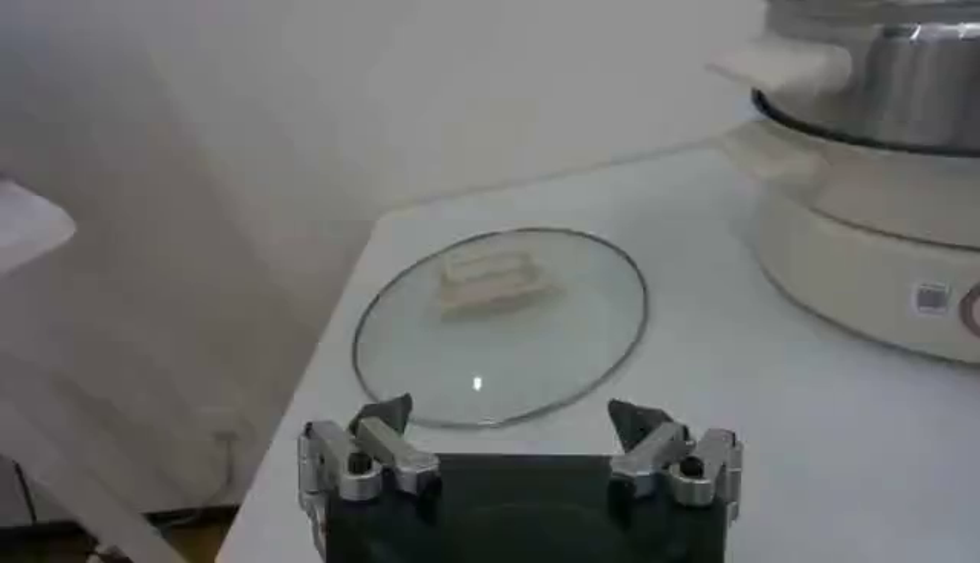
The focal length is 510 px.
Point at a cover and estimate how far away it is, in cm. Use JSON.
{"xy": [501, 325], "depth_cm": 46.9}
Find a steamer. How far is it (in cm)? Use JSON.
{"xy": [881, 106], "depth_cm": 26.8}
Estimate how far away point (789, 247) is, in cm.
37.7
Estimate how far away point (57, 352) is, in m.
1.03
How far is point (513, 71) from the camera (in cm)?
63.2
